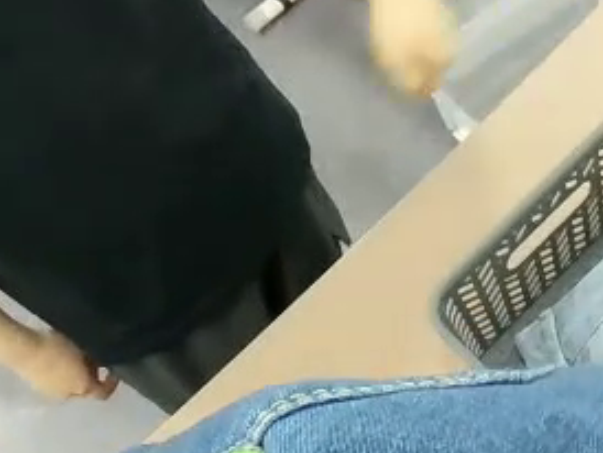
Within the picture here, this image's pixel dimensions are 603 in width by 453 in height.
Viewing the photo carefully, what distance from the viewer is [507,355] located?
22.61 inches

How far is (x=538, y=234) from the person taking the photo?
0.520 meters

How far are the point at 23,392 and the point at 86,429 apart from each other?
0.733 ft

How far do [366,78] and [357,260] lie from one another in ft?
4.164

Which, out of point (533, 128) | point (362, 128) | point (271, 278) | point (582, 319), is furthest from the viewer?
point (362, 128)

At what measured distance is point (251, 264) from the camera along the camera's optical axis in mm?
785

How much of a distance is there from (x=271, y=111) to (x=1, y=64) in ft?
0.922

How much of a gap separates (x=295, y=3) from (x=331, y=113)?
15.23 inches

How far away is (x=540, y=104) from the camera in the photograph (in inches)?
26.31

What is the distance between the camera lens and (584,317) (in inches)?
19.20

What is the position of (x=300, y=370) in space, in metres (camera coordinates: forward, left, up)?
(0.629, 0.000, -0.115)

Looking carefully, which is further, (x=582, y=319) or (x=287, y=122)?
(x=287, y=122)

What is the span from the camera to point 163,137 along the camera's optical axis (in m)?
0.640

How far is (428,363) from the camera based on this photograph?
59.6 cm

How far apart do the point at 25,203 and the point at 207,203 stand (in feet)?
0.557

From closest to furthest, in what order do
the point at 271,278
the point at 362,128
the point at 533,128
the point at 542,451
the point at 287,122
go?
the point at 542,451 → the point at 533,128 → the point at 287,122 → the point at 271,278 → the point at 362,128

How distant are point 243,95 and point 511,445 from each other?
0.602 metres

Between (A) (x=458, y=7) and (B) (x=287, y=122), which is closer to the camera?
(B) (x=287, y=122)

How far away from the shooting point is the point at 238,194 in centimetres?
72.8

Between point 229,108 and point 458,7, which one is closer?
point 229,108

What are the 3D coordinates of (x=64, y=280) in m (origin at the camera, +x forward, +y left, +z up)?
(0.670, 0.205, -0.046)

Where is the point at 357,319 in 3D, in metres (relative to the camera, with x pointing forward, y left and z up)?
(0.633, -0.045, -0.075)

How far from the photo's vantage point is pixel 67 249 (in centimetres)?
64.7
